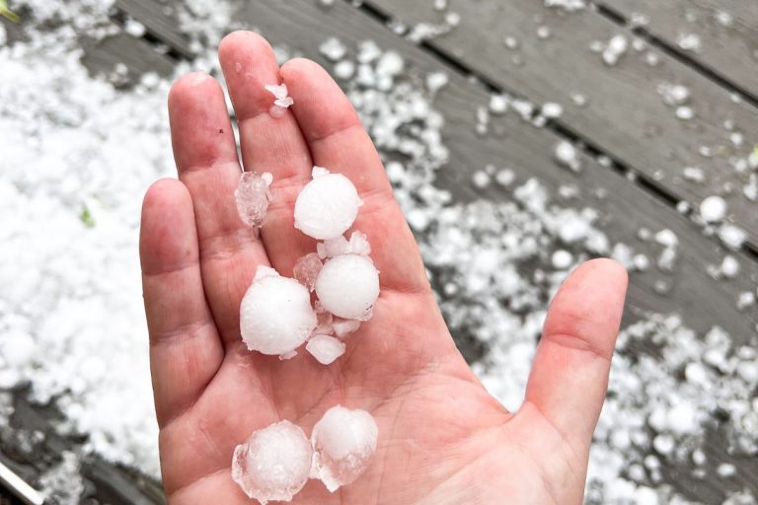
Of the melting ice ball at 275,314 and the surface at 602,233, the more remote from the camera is the surface at 602,233.
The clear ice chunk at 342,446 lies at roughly 250mm from the camera.
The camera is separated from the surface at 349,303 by 266mm.
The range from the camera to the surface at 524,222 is 346mm.
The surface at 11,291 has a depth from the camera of 326mm.
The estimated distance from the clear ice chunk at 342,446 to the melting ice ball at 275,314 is 38mm.
